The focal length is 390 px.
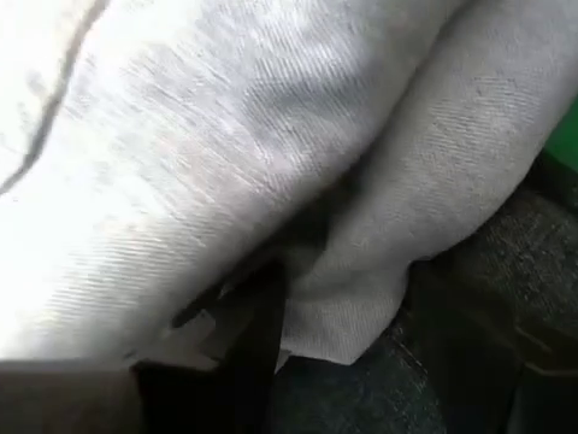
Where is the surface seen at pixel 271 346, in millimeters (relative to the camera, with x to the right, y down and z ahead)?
(-4, 28, 85)

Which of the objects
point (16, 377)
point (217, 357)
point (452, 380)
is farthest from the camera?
point (452, 380)

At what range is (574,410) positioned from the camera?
0.157ft

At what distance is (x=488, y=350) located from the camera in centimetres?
6.8

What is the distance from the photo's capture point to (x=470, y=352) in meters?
0.074

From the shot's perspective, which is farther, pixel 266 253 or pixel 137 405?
pixel 266 253

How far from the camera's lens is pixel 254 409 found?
77mm

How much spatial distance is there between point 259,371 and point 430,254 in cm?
5.3

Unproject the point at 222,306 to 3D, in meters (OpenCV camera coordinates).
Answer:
(-0.013, 0.017, 0.076)

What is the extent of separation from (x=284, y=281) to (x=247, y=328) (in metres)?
0.030

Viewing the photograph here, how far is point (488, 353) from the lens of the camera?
6.8 cm

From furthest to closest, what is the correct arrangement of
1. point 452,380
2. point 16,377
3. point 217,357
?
point 452,380 > point 217,357 > point 16,377

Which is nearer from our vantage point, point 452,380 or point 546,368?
point 546,368

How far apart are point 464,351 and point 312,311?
0.139 feet

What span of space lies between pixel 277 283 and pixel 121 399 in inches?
2.24

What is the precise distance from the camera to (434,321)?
0.091 meters

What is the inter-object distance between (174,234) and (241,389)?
3.2cm

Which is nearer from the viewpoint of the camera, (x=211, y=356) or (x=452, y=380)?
(x=211, y=356)

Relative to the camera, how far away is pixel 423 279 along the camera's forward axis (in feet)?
0.319

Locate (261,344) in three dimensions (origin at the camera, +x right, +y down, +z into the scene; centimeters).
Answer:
(-0.5, 2.5, 7.7)

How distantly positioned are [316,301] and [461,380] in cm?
4.1

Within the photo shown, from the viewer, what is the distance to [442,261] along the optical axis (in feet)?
0.388

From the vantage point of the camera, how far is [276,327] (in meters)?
0.089
